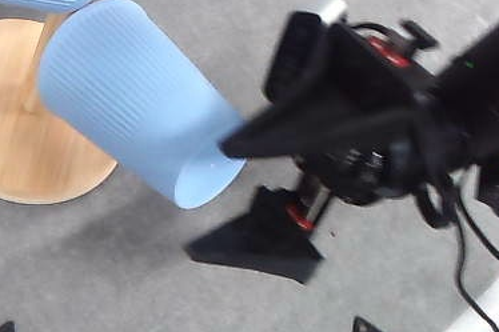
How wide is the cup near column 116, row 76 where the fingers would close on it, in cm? 6.5
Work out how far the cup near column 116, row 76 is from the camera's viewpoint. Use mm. 299
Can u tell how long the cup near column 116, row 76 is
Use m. 0.120
